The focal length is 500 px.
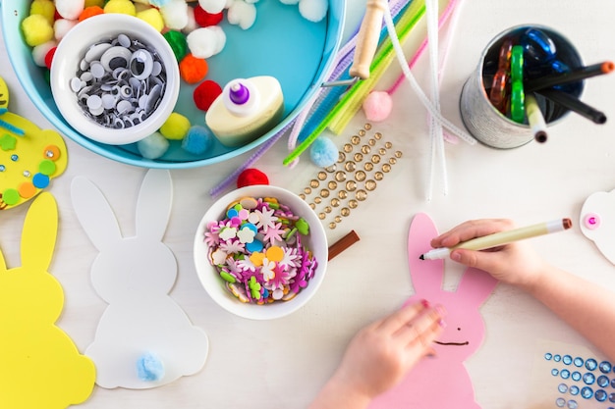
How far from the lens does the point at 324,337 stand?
558 mm

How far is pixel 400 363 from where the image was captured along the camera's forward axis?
52 centimetres

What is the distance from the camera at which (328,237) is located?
22.3 inches

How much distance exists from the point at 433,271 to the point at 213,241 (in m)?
0.24

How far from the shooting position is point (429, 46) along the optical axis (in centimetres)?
54

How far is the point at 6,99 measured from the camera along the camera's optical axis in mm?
548

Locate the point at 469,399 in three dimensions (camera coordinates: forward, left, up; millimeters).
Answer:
(553, -177, -214)

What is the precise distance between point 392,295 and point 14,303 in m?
0.42

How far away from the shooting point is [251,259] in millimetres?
527

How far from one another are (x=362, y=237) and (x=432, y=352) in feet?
0.48

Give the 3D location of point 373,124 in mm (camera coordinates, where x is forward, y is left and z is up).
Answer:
(575, -75, 92)

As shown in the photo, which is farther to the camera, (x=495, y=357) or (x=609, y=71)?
(x=495, y=357)

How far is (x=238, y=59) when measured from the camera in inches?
22.0

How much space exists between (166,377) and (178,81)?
0.32 meters

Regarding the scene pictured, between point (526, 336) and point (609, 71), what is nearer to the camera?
point (609, 71)

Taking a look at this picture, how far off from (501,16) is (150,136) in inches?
16.3

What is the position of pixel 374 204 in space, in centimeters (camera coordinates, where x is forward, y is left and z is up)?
(57, -8, 0)

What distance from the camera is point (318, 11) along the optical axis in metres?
0.54

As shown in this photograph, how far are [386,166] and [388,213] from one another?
53 mm

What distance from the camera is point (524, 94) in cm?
45
